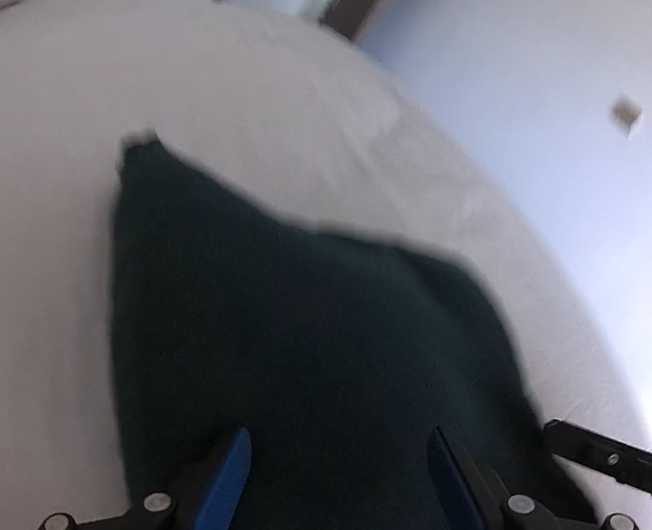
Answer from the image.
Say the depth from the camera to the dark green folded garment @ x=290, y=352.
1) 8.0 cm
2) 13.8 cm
2
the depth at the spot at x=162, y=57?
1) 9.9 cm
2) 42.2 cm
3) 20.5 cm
2
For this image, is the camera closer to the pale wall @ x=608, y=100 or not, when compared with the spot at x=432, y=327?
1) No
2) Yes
1
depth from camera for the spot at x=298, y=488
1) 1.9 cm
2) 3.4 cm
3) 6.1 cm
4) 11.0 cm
4
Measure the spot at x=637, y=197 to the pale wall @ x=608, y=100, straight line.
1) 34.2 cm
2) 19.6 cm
1
